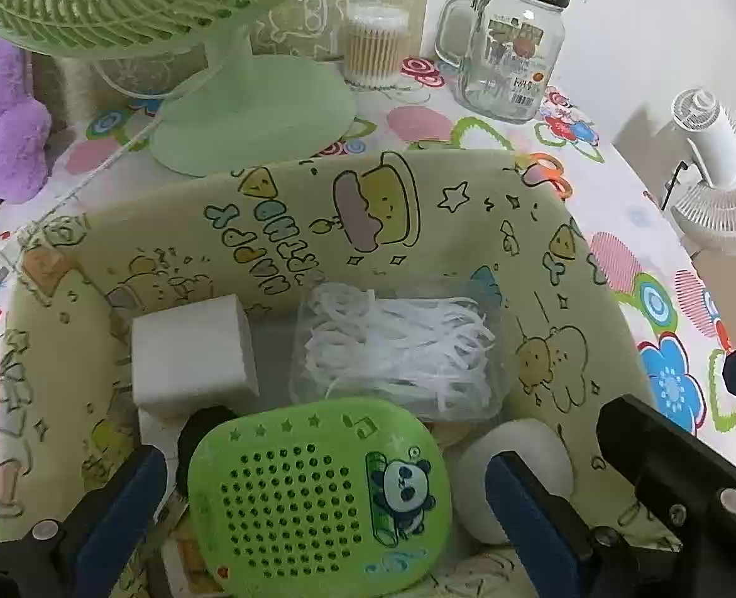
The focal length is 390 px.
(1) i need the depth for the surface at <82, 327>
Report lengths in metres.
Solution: It's roughly 0.12 metres from the lens.
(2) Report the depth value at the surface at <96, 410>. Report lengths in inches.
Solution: Roughly 5 inches.
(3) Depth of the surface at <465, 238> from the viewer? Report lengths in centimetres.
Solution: Maybe 16 centimetres.
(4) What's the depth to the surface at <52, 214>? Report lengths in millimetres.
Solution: About 231 millimetres from the camera.
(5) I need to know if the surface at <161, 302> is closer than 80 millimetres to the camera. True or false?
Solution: False
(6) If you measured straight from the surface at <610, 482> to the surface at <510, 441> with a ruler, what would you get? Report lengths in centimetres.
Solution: Somewhere around 4 centimetres.
